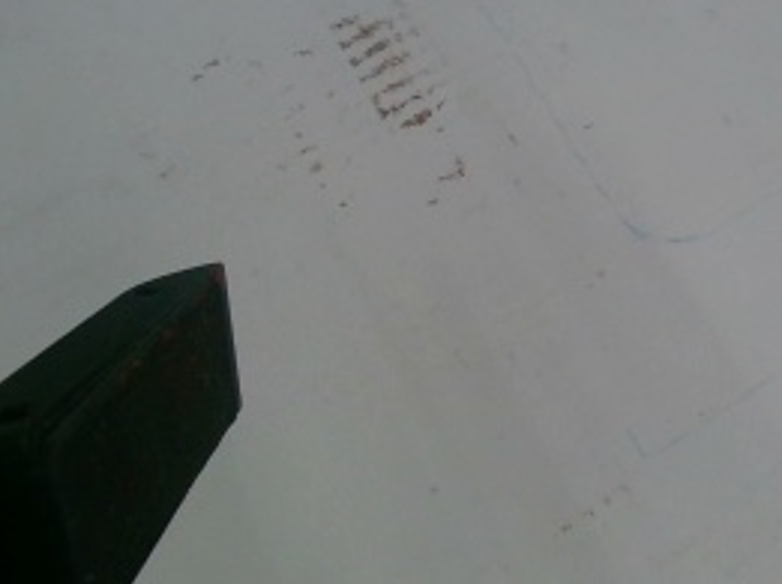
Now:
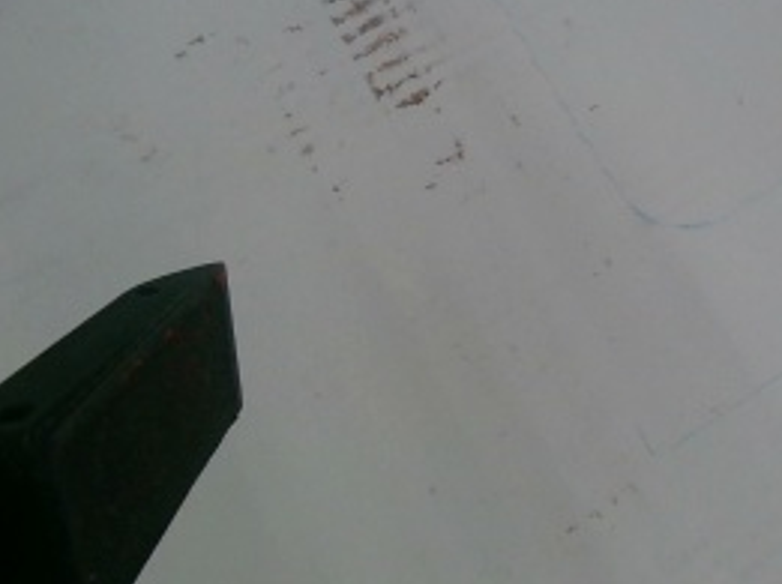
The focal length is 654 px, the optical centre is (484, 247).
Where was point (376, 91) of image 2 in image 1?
[381, 111]
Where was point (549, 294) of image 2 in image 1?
[545, 305]
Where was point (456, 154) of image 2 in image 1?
[457, 171]
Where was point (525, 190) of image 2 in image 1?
[523, 205]
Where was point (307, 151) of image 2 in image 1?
[315, 168]
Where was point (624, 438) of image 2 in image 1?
[617, 441]
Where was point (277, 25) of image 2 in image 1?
[287, 49]
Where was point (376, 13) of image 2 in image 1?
[381, 38]
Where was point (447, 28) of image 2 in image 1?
[449, 52]
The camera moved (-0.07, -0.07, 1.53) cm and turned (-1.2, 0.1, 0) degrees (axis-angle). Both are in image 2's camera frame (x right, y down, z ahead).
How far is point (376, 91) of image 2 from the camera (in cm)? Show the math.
Same point in image 1: (381, 111)
Lens distortion: small
Corrected for the turn = (381, 111) rotated by (1.2, -0.1, 0) degrees = (379, 97)
Parallax in y = 97 - 91 = 6 px, too small to triangulate
Estimated depth ~ 30.3 cm
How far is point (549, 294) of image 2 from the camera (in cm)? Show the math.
Same point in image 1: (545, 305)
Lens distortion: small
Corrected for the turn = (545, 305) rotated by (1.2, -0.1, 0) degrees = (544, 291)
Parallax in x = 544 - 549 = -5 px, too small to triangulate
Estimated depth ~ 28.4 cm
